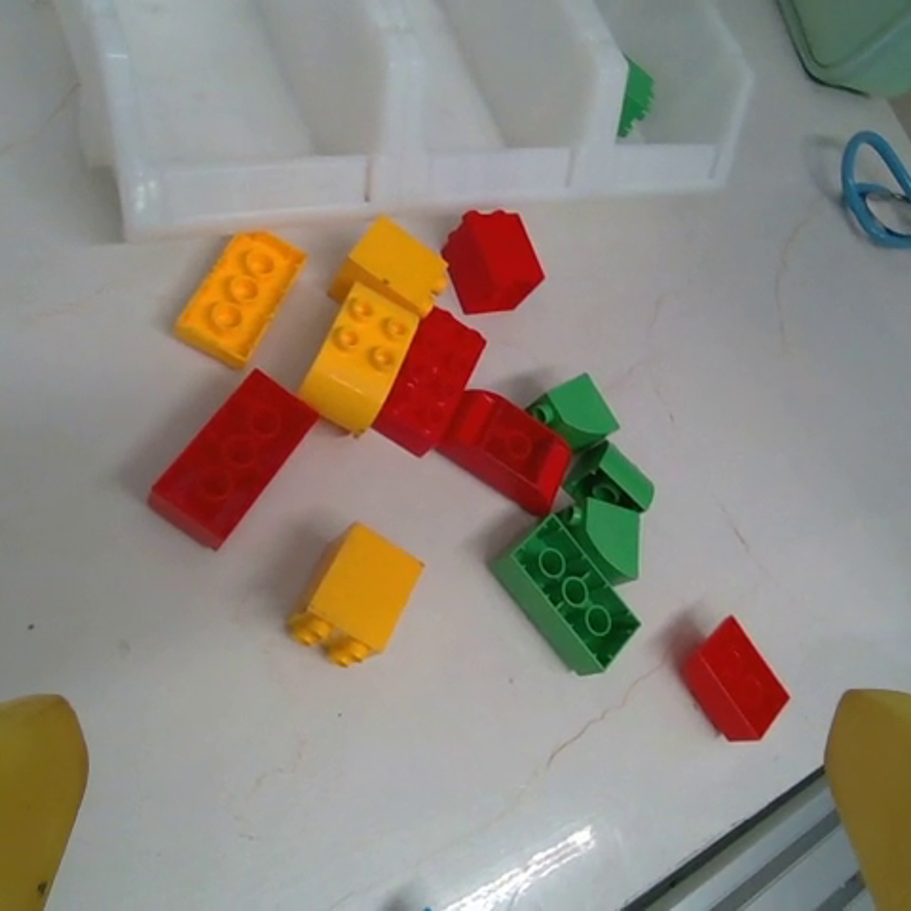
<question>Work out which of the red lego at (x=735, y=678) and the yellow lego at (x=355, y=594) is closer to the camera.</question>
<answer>Comparing the red lego at (x=735, y=678) with the yellow lego at (x=355, y=594), the nearer to the camera is the yellow lego.</answer>
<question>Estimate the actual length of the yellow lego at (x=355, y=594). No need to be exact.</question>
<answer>The length of the yellow lego at (x=355, y=594) is about 2in.</answer>
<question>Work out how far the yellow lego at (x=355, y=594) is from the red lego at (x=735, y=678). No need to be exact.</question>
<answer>The real-world distance between the yellow lego at (x=355, y=594) and the red lego at (x=735, y=678) is approximately 7in.</answer>
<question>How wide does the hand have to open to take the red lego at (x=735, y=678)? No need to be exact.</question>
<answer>The red lego at (x=735, y=678) measures 2in across.</answer>
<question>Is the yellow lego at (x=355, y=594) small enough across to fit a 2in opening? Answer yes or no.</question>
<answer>yes</answer>
